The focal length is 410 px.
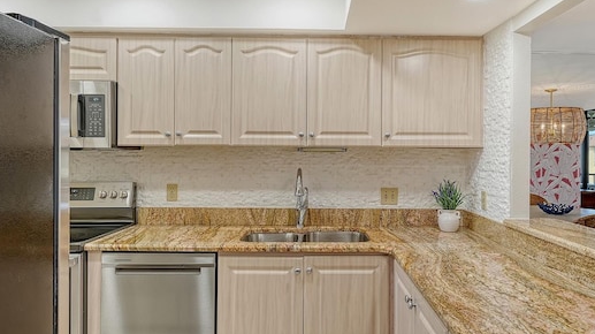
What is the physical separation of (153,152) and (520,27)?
91.1 inches

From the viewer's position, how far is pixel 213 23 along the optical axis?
2384 millimetres

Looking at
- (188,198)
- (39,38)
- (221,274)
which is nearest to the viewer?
(39,38)

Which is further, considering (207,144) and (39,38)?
(207,144)

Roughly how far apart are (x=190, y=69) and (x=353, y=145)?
107 centimetres

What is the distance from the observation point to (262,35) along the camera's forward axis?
96.8 inches

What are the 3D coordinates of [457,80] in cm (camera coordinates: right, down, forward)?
(97, -53, 243)

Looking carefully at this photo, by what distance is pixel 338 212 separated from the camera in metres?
2.74

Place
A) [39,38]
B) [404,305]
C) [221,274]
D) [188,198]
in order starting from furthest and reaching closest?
[188,198], [221,274], [404,305], [39,38]

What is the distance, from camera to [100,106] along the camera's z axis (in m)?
2.42

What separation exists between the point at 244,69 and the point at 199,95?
31 centimetres

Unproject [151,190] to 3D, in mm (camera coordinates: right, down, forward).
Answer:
(-973, 156, 2821)

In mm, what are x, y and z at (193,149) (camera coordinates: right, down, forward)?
(-691, -121, 2807)

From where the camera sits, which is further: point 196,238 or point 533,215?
point 533,215

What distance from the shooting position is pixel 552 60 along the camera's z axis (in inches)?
111

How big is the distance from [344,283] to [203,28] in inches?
64.5

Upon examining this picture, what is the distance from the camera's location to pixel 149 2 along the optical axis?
2.41m

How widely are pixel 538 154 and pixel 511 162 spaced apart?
8.47 feet

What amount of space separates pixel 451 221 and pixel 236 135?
1.41 m

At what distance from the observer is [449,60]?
7.98 ft

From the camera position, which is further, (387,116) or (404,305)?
(387,116)

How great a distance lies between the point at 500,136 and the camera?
7.25ft

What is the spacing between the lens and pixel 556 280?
1571mm
